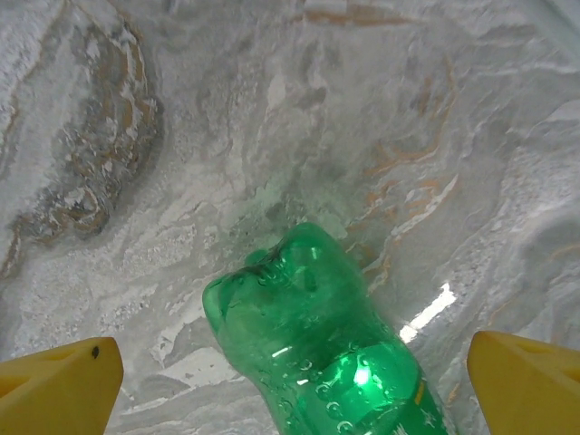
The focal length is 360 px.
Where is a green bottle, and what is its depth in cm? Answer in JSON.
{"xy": [294, 322], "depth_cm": 12.5}
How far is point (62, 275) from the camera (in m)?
0.18
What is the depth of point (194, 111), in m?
0.17
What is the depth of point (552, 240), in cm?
16.5
